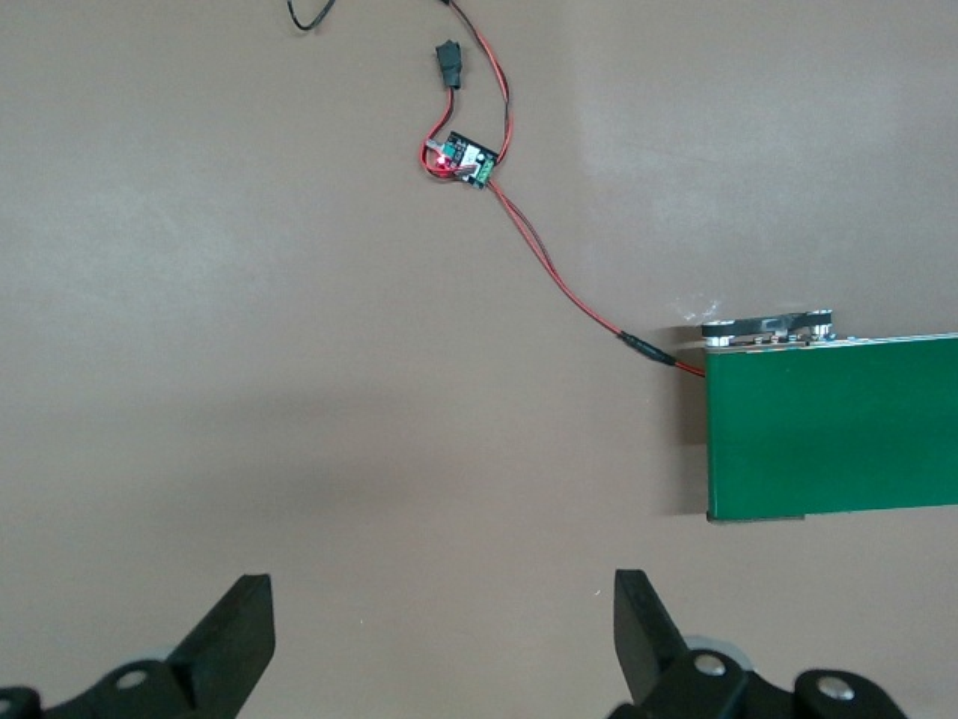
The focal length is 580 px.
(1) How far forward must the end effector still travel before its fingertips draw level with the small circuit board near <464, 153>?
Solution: About 0.385m
